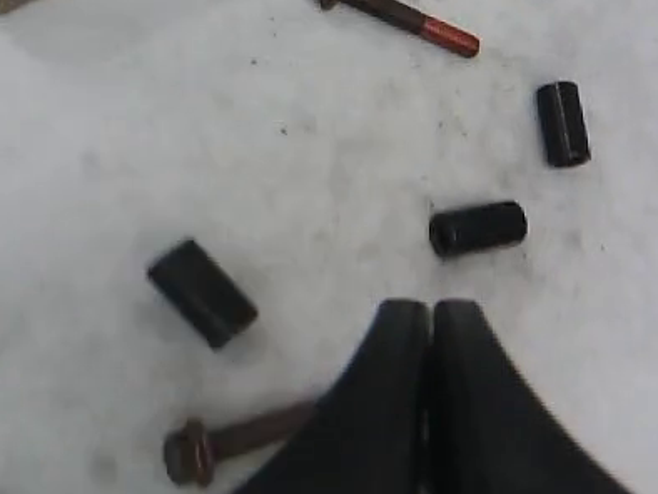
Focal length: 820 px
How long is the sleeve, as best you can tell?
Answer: 38 mm
